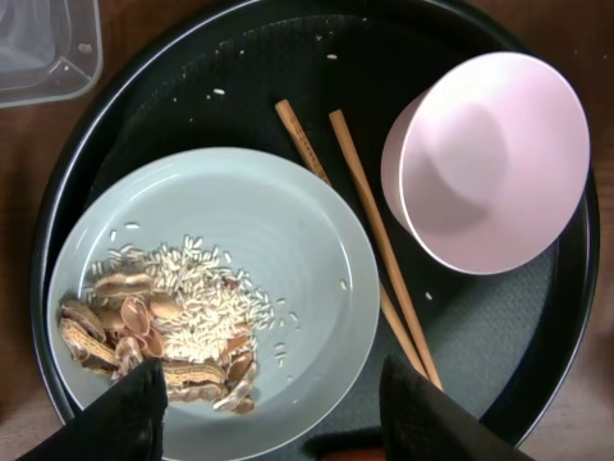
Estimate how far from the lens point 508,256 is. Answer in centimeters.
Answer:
26
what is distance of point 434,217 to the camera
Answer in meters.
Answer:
0.29
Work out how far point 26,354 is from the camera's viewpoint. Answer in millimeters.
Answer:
226
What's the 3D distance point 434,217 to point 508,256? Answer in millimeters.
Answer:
51
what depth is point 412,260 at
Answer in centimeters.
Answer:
29
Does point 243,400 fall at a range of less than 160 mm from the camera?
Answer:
No
